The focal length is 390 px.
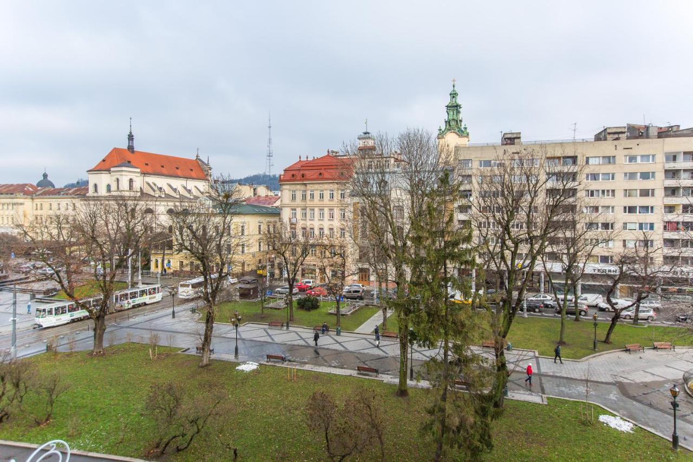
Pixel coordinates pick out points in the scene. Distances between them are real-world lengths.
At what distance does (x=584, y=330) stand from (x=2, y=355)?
38222mm

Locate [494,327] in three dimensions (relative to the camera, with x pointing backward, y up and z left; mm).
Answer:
(-12531, -3126, -4785)

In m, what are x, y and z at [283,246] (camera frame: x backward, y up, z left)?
(-34.06, -1.38, 5.56)

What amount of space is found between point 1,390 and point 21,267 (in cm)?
4166

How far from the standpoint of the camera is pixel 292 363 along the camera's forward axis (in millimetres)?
22297

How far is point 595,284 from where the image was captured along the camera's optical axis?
39.1 meters

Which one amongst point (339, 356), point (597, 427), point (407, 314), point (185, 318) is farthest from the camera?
point (185, 318)

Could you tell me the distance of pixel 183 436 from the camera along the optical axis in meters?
13.5

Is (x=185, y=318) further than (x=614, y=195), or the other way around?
(x=614, y=195)

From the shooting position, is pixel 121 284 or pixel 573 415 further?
pixel 121 284

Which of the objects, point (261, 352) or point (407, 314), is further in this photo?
point (261, 352)

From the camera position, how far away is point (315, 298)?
3681 centimetres

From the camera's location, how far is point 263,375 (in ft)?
66.6

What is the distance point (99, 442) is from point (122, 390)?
464 centimetres

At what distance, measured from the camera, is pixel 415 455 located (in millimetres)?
13141

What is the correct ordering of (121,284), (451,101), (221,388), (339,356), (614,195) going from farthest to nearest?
(451,101) → (121,284) → (614,195) → (339,356) → (221,388)

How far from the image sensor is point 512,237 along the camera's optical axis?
19891 mm

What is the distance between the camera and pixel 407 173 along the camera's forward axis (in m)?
23.6

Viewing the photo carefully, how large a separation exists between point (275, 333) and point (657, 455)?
73.1 feet

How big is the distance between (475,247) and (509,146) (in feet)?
119

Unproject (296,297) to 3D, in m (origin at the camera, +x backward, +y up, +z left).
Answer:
(-40.78, -6.97, 5.23)

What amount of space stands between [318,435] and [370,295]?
2833cm

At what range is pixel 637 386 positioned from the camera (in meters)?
19.7
